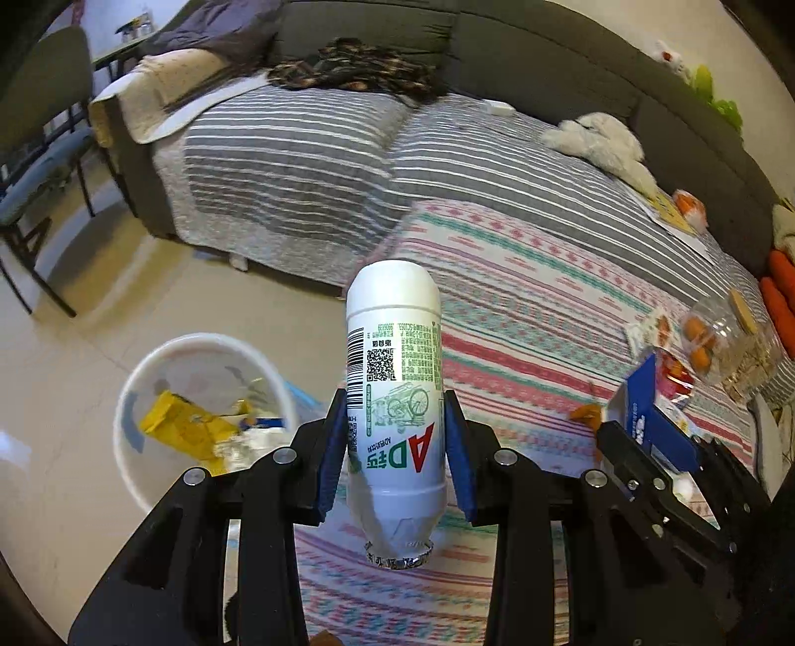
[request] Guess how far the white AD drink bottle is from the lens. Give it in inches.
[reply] around 3.9 inches
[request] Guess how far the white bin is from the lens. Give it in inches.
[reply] around 11.2 inches
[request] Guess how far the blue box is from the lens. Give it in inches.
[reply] around 4.7 inches
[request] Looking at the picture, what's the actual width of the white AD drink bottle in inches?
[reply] around 1.3 inches
